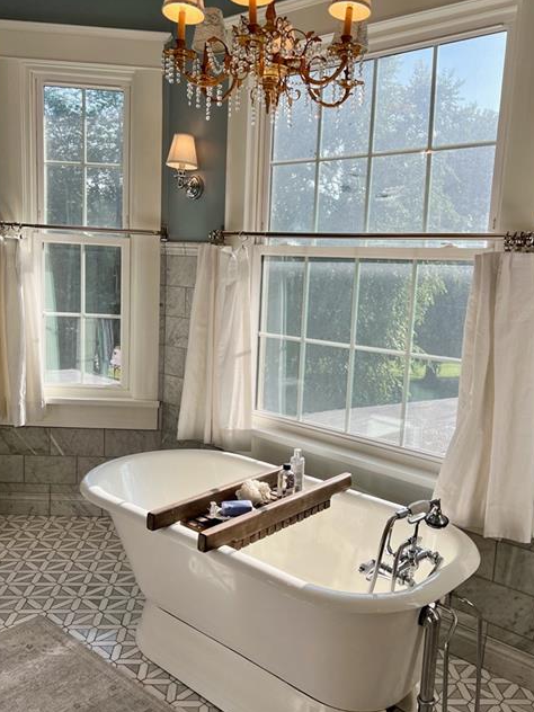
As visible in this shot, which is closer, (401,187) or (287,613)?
(287,613)

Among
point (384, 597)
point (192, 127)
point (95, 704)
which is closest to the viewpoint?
point (384, 597)

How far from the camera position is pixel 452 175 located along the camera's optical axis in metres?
2.59

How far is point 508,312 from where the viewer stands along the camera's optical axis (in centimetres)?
225

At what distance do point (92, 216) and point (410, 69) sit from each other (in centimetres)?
194

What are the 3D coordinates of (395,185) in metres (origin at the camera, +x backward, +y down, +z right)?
(-2.77, -0.76, 0.57)

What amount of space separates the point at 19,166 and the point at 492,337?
108 inches

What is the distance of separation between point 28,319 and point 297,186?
1.70 m

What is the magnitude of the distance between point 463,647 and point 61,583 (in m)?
1.89

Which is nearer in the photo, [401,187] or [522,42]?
[522,42]

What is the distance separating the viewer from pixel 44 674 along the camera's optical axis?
2.39 meters

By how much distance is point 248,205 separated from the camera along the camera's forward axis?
10.7 ft

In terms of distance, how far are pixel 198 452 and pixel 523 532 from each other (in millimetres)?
1563

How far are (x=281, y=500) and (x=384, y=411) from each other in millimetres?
694

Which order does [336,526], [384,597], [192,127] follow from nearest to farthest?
1. [384,597]
2. [336,526]
3. [192,127]

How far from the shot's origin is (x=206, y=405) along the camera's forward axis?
3.32 m

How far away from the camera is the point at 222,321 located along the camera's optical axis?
3231 mm

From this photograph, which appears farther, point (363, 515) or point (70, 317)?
point (70, 317)

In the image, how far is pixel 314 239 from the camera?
3.05 m

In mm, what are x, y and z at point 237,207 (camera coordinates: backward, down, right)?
(-3308, -782, -157)

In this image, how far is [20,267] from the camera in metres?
3.50

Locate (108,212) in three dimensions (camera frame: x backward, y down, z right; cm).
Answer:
(-366, -84, -92)

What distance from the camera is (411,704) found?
218 centimetres
